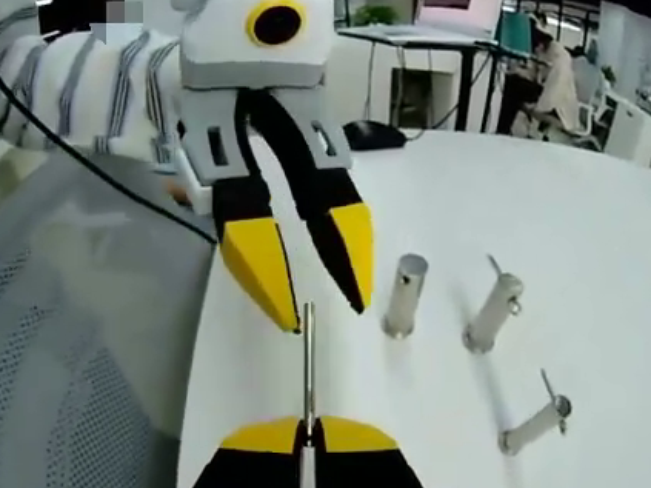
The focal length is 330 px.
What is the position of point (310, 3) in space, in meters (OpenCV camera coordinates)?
(-0.005, -0.111, 0.120)

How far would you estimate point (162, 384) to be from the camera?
20.2 centimetres

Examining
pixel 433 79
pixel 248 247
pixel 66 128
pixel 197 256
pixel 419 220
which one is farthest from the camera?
pixel 433 79

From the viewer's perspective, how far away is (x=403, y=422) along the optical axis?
7.04 inches

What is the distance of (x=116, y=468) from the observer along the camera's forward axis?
13.6cm

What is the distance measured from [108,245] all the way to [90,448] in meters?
0.156

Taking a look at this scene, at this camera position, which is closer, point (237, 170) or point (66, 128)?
point (237, 170)

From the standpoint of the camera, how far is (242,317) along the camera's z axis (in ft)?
0.803

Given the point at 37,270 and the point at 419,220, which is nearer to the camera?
the point at 37,270

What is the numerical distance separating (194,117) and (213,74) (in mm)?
24

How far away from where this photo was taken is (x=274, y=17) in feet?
0.397

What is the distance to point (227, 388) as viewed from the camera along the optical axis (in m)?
0.198

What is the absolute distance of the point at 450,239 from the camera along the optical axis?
313mm

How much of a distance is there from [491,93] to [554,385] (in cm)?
195.1

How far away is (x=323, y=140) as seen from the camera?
167 millimetres

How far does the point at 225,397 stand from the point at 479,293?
8.68 inches

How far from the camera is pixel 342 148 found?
0.542 feet

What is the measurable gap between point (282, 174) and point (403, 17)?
4057 mm

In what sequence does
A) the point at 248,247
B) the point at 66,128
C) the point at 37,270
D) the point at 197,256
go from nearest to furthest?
the point at 248,247 < the point at 37,270 < the point at 66,128 < the point at 197,256

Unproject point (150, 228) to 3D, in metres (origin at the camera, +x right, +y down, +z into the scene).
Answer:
(-0.155, -0.016, 0.259)

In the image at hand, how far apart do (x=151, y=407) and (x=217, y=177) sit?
17.0cm

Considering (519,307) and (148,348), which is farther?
(148,348)

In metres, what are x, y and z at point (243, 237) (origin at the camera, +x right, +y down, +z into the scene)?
(-0.032, -0.003, 0.124)
